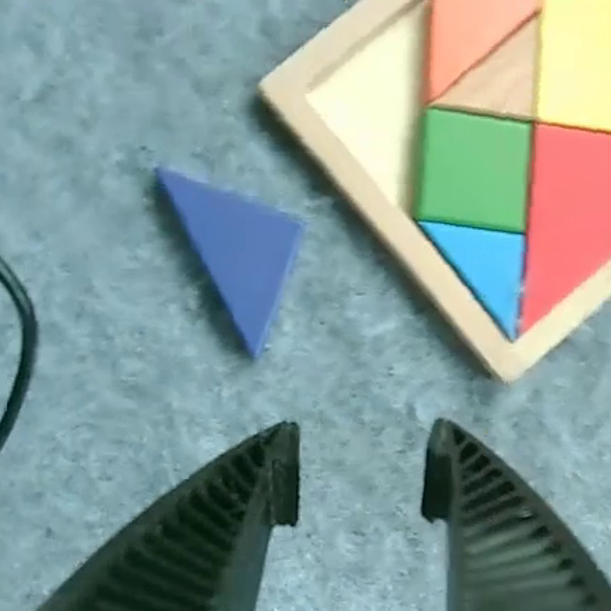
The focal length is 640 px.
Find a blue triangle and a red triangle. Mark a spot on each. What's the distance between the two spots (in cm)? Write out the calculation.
Blue triangle: pixel (244, 241), depth ≈ 19.1 cm
Red triangle: pixel (603, 186), depth ≈ 20.4 cm
Offset in the image plane ≈ 11.4 cm
Depth offset = 20.4 − 19.1 = 1.3 cm
Distance = √(offset in the image plane² + depth offset²) = √(11.4² + 1.3²) = 11.5 cm
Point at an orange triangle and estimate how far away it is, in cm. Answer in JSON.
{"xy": [496, 87], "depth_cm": 20.0}
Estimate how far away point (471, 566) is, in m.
0.087
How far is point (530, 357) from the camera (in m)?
0.204
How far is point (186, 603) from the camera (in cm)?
8.1
